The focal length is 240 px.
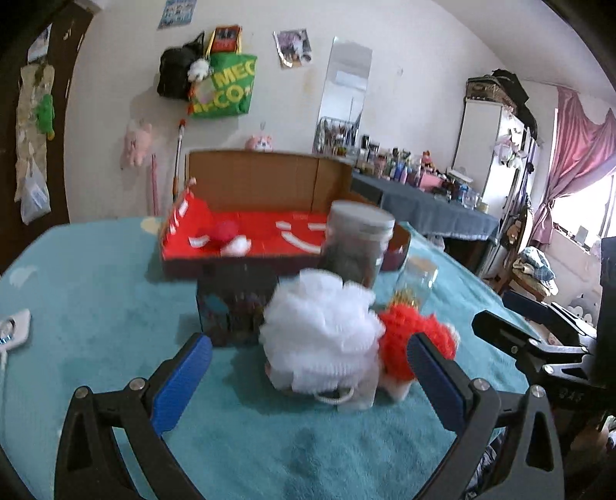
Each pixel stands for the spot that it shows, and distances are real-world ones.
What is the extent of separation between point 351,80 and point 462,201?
112.5cm

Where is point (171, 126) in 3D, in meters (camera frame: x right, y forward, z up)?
(-0.783, 1.009, 0.808)

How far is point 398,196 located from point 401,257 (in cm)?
69.4

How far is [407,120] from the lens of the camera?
140.6 cm

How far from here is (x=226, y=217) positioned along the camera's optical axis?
456mm

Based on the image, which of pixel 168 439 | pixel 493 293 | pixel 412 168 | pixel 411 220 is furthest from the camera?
pixel 412 168

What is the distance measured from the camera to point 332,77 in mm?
1124

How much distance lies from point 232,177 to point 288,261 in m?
0.277

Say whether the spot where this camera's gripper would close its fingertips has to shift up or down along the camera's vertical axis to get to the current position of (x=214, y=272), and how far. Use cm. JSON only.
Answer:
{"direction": "up", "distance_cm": 3.0}

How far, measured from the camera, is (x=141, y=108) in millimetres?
874

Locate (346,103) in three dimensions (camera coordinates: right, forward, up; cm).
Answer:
(24.7, 125.0, 106.1)

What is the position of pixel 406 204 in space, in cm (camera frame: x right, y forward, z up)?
(44.3, 97.0, 28.3)

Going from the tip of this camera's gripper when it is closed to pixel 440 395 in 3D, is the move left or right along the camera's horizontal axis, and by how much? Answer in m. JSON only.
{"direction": "right", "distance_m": 0.050}

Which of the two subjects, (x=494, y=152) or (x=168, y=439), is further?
(x=494, y=152)

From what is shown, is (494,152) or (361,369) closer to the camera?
(361,369)

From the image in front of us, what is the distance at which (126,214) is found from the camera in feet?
3.820

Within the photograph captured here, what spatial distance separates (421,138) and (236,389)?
6.532 feet

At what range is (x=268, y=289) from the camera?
0.179 meters

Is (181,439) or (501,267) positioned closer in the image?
(181,439)

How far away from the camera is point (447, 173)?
1.550 m

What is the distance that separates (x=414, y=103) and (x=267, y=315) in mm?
1928

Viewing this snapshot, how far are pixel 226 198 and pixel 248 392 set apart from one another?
41.3 cm

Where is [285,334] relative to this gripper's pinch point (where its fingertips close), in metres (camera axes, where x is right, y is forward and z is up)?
(-0.013, 0.006, -0.005)

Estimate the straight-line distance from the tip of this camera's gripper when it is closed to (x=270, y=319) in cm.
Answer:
2.8

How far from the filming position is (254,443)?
0.127m

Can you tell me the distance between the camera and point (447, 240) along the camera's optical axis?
1685 mm

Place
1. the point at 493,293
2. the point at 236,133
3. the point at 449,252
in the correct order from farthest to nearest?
the point at 449,252, the point at 236,133, the point at 493,293
